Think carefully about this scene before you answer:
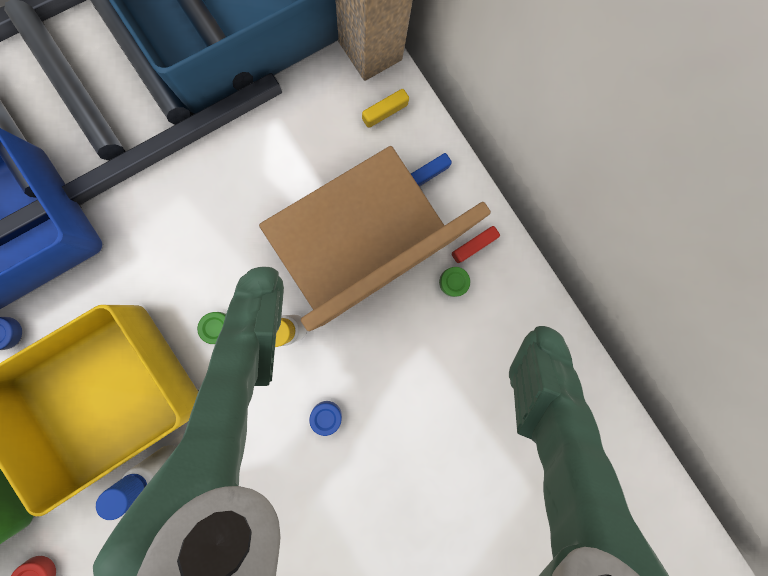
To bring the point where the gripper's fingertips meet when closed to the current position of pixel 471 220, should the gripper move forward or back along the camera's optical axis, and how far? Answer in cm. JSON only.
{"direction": "forward", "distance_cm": 6.6}

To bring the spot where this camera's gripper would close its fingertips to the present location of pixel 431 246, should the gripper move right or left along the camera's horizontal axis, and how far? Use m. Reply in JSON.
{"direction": "right", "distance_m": 0.022}

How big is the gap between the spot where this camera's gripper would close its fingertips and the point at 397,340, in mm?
186

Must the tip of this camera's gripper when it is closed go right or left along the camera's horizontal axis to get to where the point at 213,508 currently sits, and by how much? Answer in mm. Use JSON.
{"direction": "left", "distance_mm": 35}

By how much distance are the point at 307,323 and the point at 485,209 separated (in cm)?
13.4

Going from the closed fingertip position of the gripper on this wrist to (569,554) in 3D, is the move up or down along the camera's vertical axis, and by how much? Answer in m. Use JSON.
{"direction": "down", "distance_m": 0.031}

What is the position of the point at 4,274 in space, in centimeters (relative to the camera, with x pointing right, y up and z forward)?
(-30.6, 1.1, 25.1)

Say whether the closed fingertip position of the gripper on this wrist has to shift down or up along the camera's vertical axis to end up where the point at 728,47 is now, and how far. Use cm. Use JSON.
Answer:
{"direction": "up", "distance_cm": 13.2}

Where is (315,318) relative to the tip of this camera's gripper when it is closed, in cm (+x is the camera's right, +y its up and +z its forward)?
(-4.9, -0.3, 5.4)

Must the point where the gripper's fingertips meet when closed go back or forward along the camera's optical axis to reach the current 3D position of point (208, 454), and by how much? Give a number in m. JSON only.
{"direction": "back", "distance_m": 0.075}

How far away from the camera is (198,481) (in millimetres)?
55

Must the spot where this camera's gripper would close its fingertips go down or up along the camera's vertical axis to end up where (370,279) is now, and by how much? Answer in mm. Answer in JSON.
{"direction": "up", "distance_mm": 21}

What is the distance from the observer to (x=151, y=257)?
30.3cm

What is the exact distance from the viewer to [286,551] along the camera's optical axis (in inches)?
11.60

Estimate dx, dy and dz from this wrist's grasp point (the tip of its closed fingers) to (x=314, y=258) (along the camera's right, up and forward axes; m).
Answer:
(-0.068, 0.042, 0.136)

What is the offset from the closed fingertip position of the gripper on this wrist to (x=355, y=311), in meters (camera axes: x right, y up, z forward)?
(-0.037, -0.008, 0.180)

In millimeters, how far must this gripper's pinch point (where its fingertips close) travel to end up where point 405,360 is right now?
190

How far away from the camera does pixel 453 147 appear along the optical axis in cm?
33.5
